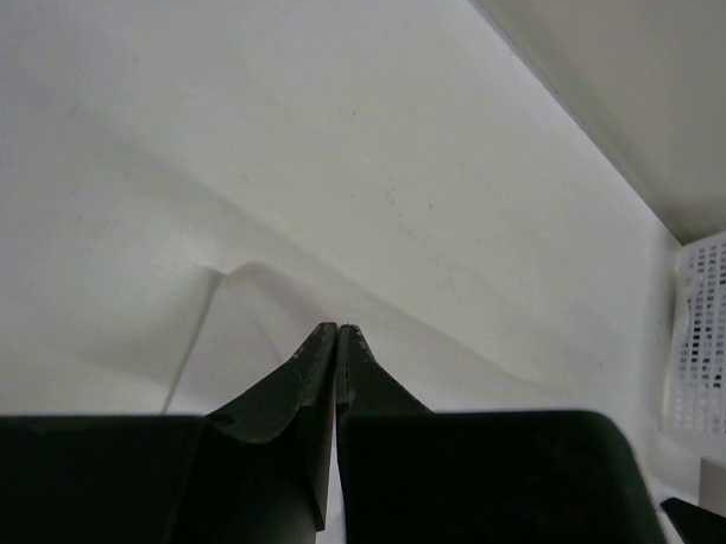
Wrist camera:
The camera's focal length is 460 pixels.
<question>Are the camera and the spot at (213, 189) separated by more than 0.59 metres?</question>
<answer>no</answer>
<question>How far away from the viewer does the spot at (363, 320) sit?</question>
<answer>The camera is separated from the spot at (363, 320) by 0.31 metres.</answer>
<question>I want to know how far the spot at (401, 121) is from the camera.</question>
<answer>The camera depth at the spot at (401, 121) is 0.35 metres.</answer>
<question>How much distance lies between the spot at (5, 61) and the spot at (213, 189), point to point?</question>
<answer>The distance separating the spot at (5, 61) and the spot at (213, 189) is roughly 0.10 metres.</answer>
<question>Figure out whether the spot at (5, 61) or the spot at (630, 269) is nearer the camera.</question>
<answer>Of the two, the spot at (630, 269) and the spot at (5, 61), the one nearest the camera is the spot at (5, 61).</answer>
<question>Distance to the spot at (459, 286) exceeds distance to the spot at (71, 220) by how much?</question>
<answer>Subtracting the depth of the spot at (71, 220) from that of the spot at (459, 286) gives 0.16 metres.</answer>
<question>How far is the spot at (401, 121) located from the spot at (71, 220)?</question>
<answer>In the real scene, the spot at (401, 121) and the spot at (71, 220) are separated by 0.23 metres, point to point.</answer>
